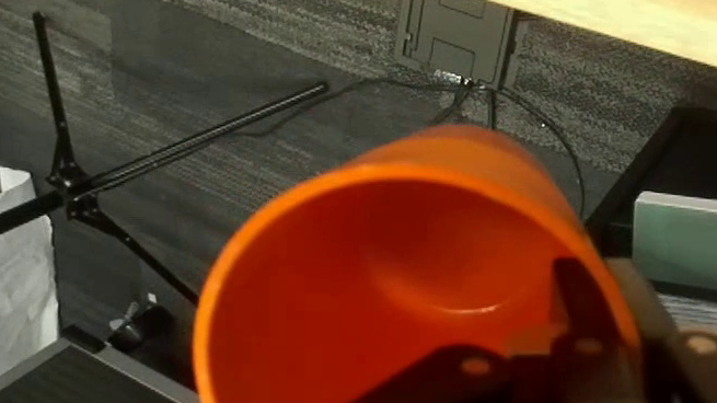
Prompt: Estimate the distance that separates the surface at x=127, y=61 and the orange cup at x=313, y=303.
Response: roughly 55.5 inches

Prompt: Depth comparison between the surface at x=675, y=231 and the orange cup at x=313, y=303: which is farther?
Response: the surface at x=675, y=231

Prompt: Tell me how far into the scene the surface at x=620, y=96 sits, measured from the camera.
Response: roughly 41.2 inches

